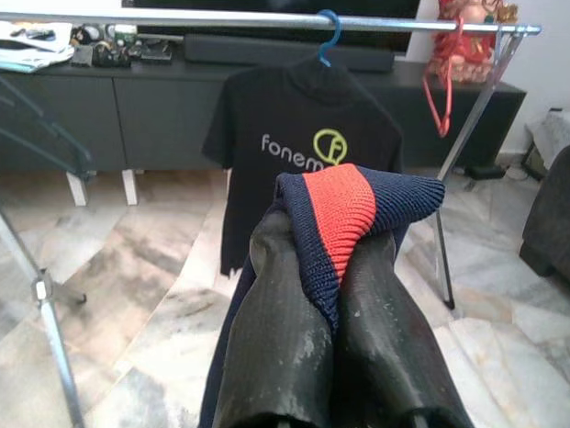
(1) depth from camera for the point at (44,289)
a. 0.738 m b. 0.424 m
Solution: a
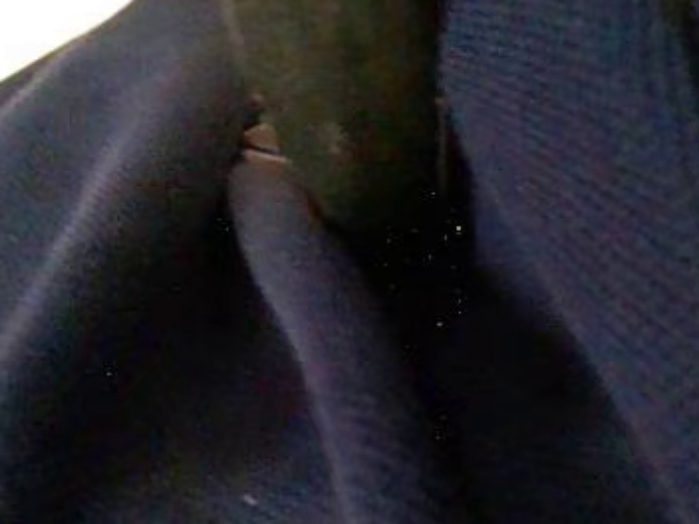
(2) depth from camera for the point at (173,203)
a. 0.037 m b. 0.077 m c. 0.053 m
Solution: b
